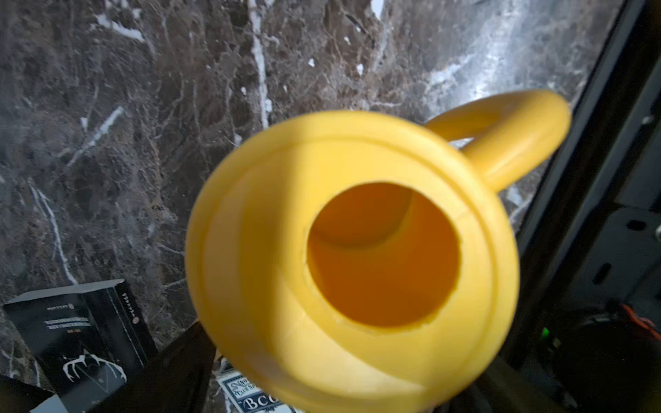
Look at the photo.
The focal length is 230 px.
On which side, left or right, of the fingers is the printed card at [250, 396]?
Left.
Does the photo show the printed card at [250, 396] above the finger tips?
No.
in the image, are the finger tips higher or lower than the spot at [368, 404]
Higher.
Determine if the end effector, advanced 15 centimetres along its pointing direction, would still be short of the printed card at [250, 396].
No.
